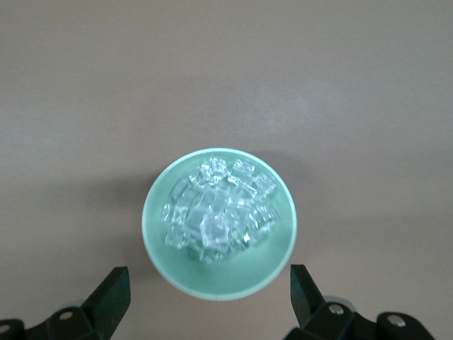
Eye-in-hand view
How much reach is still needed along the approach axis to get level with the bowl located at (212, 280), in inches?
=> 4 inches.
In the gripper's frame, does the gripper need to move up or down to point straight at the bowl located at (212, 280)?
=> Down.
